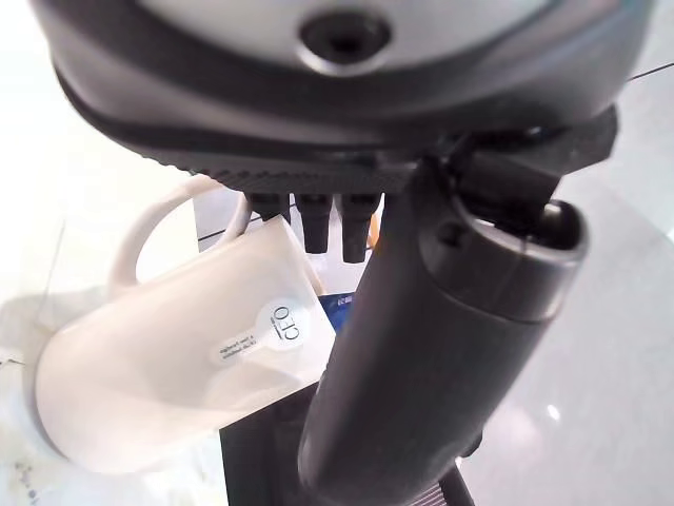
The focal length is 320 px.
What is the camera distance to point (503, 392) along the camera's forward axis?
67 millimetres

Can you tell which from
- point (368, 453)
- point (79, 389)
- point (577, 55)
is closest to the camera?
point (577, 55)

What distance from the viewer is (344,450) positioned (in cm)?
8.0

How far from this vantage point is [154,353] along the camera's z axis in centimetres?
11.8

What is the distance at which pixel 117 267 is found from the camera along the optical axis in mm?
144

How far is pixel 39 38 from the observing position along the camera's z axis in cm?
21.8

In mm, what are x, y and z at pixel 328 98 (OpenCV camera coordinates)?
(-2, -24, 47)

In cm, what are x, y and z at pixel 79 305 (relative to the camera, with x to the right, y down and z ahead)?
(-13.5, 2.2, 16.6)

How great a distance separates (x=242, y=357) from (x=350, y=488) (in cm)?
5.8

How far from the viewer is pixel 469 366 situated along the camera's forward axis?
0.185 ft

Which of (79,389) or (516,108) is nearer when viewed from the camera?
(516,108)

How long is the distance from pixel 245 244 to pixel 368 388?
7.6 cm

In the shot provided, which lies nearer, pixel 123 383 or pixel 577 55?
pixel 577 55

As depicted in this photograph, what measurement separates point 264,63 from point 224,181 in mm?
36

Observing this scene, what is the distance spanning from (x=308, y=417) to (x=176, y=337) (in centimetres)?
5.8

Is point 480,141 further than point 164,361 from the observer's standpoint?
No

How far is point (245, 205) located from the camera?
0.420 ft

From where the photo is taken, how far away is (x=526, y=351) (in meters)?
0.062

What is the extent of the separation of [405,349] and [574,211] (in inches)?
1.65

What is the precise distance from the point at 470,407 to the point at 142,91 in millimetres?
79

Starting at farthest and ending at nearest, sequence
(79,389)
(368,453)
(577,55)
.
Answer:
(79,389) → (368,453) → (577,55)

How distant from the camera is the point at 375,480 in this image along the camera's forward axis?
8.0 centimetres

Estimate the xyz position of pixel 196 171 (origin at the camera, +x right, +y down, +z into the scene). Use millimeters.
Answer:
(-29, -19, 65)
